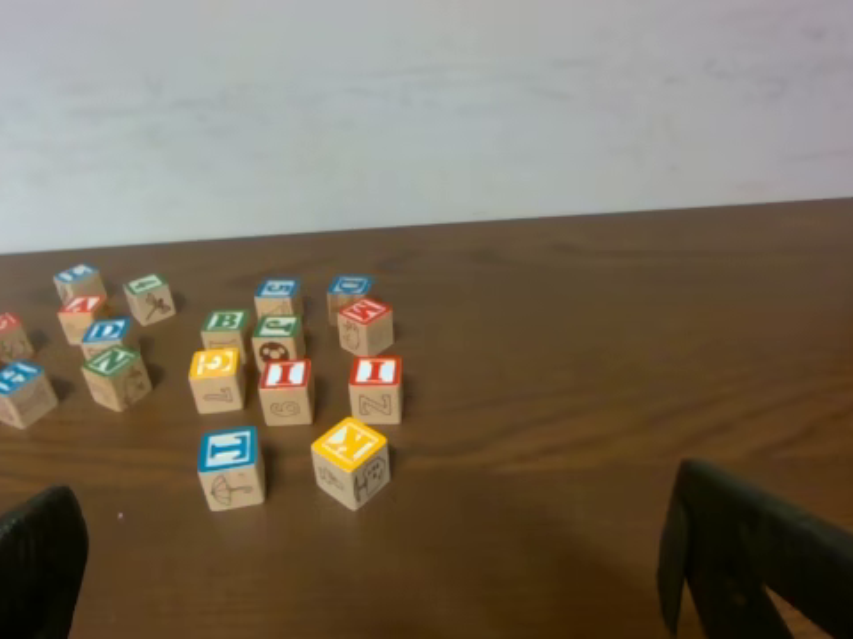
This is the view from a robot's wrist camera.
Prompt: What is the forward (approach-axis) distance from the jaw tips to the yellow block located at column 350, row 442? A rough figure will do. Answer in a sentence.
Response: The remaining forward travel before the fingers are even with the yellow block located at column 350, row 442 is 0.18 m.

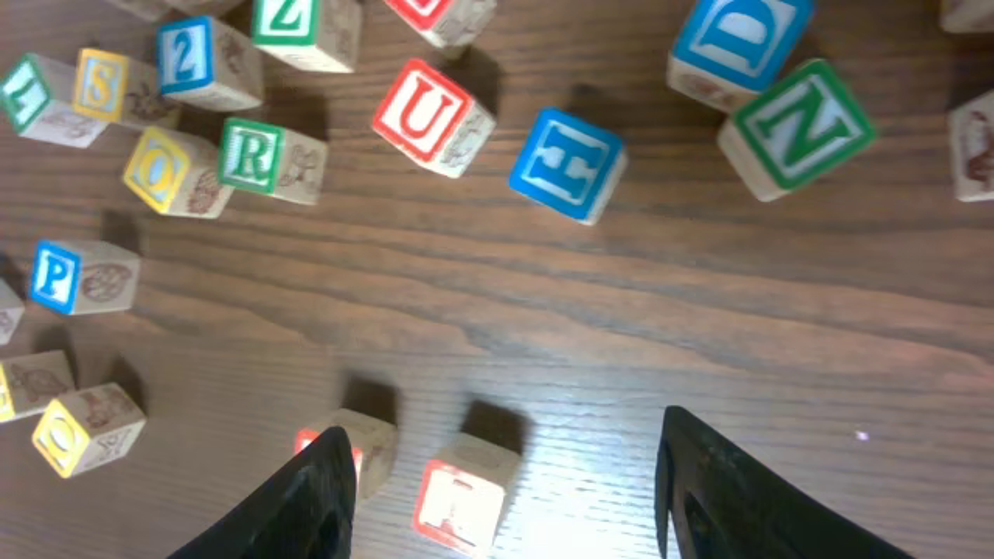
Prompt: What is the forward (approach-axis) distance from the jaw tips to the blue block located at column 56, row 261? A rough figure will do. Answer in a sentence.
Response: The remaining forward travel before the fingers are even with the blue block located at column 56, row 261 is 0.15 m.

